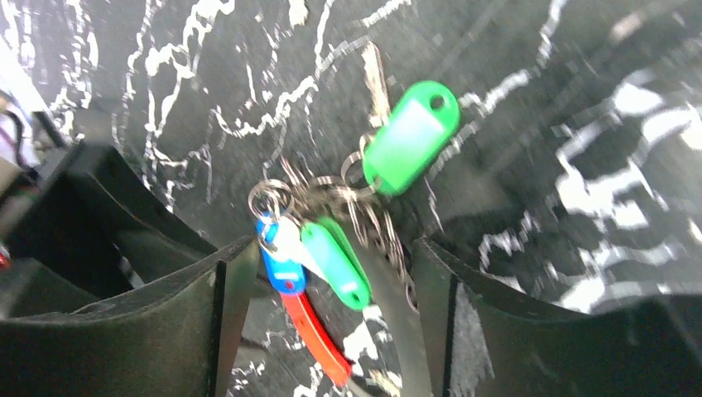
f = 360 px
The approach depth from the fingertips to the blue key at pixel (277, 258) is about 0.8 inches.
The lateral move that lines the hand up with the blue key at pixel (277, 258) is 1.3 inches left.
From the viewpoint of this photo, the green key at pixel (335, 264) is 6.9 inches away.
